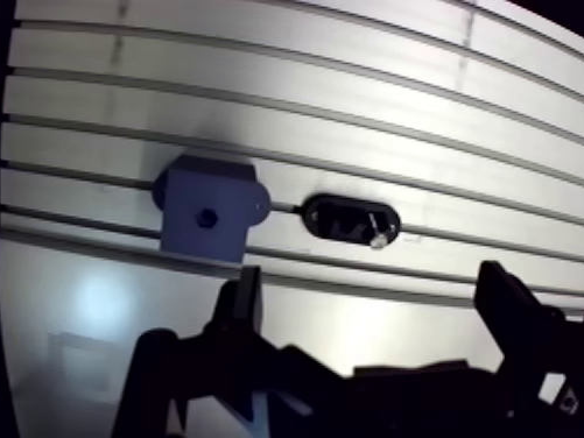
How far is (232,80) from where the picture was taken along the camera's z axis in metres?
0.409

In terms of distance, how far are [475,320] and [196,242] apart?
1.147 ft

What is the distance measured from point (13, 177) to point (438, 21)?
0.475m

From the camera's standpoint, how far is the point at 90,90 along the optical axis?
1.295ft

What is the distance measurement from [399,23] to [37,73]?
37.1cm

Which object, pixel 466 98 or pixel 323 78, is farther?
pixel 466 98

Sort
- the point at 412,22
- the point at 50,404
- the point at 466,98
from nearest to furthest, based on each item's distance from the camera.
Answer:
the point at 412,22 → the point at 466,98 → the point at 50,404

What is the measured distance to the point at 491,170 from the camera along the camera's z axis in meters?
0.463

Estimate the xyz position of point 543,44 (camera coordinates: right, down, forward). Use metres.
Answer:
(0.287, -0.200, 0.424)

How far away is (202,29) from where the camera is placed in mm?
391

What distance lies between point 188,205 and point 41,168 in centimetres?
18.9

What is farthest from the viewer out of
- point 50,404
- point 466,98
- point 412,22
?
point 50,404

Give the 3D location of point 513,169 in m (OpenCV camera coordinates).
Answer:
(0.253, -0.057, 0.466)

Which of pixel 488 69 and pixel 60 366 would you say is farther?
pixel 60 366

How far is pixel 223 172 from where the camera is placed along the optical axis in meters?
0.379

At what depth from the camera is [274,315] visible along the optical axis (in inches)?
18.81

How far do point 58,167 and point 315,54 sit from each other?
0.285 meters

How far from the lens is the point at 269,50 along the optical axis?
0.410m

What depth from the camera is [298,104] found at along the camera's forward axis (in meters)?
0.426

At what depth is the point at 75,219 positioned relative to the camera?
0.438m

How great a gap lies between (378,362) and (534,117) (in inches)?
13.55

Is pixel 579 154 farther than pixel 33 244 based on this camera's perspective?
Yes

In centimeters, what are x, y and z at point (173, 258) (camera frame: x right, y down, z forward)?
(-12.5, 4.1, 46.0)
